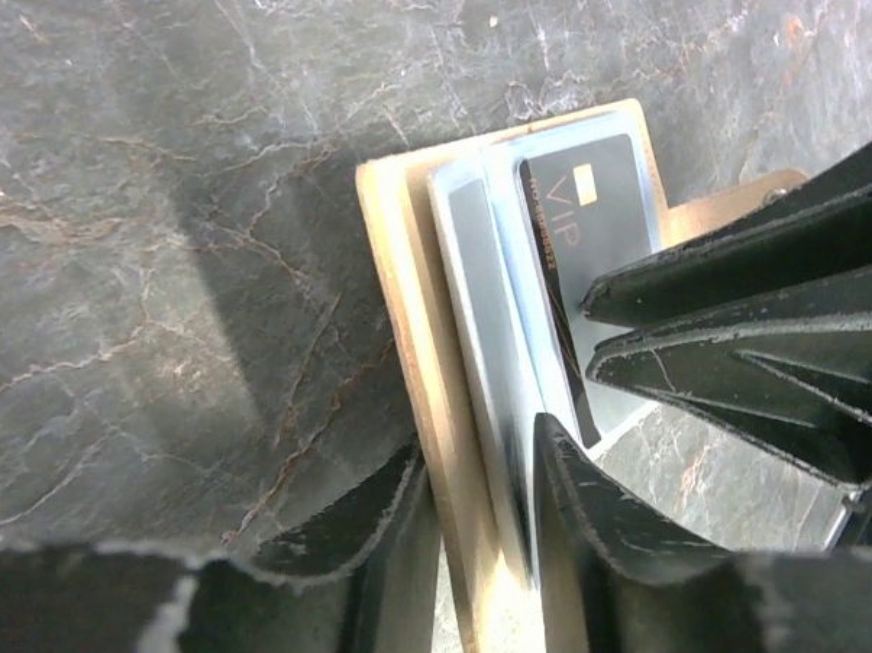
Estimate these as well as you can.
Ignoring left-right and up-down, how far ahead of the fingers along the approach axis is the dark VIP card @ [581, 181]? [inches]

2.8 in.

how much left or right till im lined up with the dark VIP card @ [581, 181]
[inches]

Right: 1.1 in.

